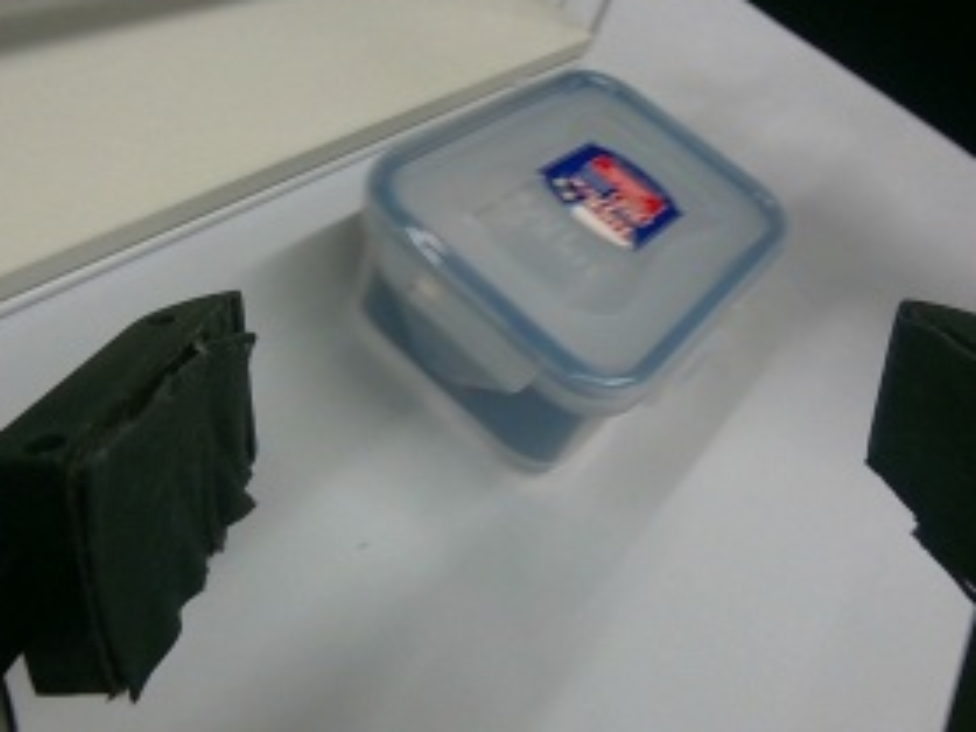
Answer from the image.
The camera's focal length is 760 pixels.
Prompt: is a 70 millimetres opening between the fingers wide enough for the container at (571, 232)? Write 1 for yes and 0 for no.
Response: 0

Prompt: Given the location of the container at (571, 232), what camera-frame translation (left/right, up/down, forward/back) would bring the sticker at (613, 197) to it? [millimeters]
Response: left by 14 millimetres / down by 12 millimetres / back by 15 millimetres

